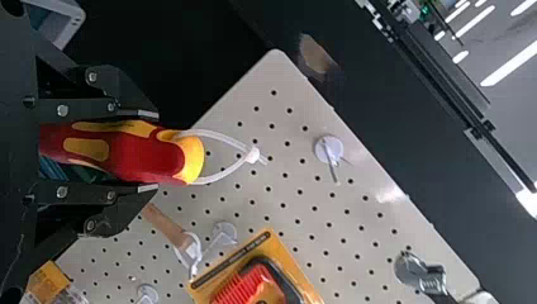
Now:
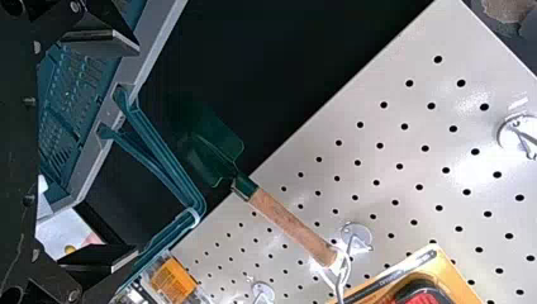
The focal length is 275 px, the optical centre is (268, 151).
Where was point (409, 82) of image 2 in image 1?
[256, 108]
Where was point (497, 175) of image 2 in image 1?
[317, 178]
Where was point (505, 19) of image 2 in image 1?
[319, 70]
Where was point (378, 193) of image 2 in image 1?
[239, 194]
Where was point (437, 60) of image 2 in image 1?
[273, 93]
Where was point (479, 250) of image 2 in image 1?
[312, 237]
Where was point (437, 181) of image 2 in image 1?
[280, 184]
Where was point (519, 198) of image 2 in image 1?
[332, 195]
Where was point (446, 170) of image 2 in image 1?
[285, 175]
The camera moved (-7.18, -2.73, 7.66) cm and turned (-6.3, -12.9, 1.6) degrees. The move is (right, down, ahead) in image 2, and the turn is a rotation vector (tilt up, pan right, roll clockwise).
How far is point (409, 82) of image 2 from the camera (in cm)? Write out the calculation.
In image 1: (256, 108)
Lens distortion: small
With the camera's turn undone = (256, 108) rotated by (6.3, 12.9, -1.6) degrees = (317, 75)
Disparity in x = 317 - 409 = -92 px
Pixels from centre = 317 - 268 = 49 px
Depth = (focal length * move right - pixels from centre * move ahead) / disparity = (275 * (-7.18) - 49 * 7.66) / (-92) = (-1974.5 - 375.34) / (-92) = -2349.84 / (-92) = 25.5 cm
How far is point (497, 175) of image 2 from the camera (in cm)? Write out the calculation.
In image 1: (317, 178)
Lens distortion: small
With the camera's turn undone = (317, 178) rotated by (6.3, 12.9, -1.6) degrees = (385, 146)
Disparity in x = 385 - 497 = -112 px
Pixels from centre = 385 - 268 = 117 px
Depth = (focal length * move right - pixels from centre * move ahead) / disparity = (275 * (-7.18) - 117 * 7.66) / (-112) = (-1974.5 - 896.22) / (-112) = -2870.72 / (-112) = 25.6 cm
